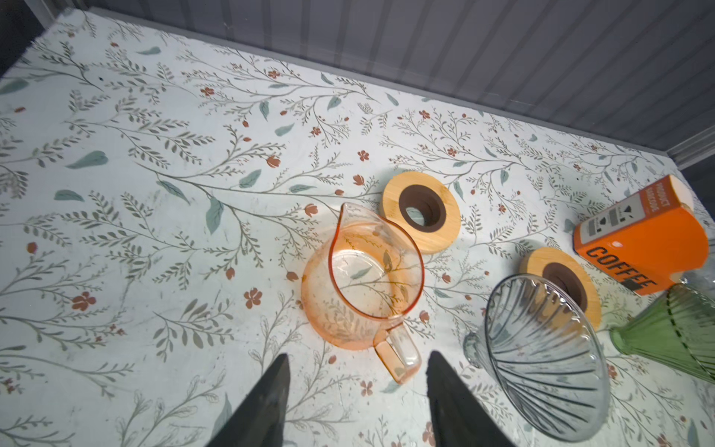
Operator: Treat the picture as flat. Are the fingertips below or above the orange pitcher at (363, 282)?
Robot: below
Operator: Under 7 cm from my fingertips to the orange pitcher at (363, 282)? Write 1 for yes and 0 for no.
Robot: 0
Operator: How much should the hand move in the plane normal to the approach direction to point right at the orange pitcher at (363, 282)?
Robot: 0.9 cm to the right, 8.5 cm down
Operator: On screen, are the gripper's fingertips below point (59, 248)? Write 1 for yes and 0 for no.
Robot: 1
